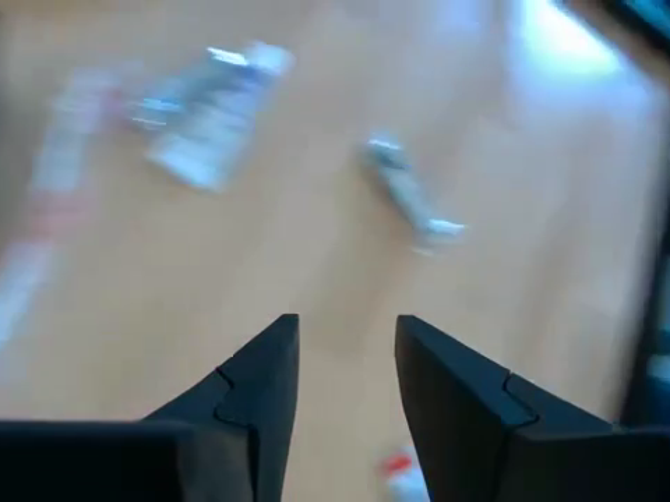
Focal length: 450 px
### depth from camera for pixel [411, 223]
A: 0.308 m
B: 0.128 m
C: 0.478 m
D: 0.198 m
A

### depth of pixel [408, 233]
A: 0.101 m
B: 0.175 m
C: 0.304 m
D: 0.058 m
C

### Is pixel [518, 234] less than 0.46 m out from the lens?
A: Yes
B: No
A

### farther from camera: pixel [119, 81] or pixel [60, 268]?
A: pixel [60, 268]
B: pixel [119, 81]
B

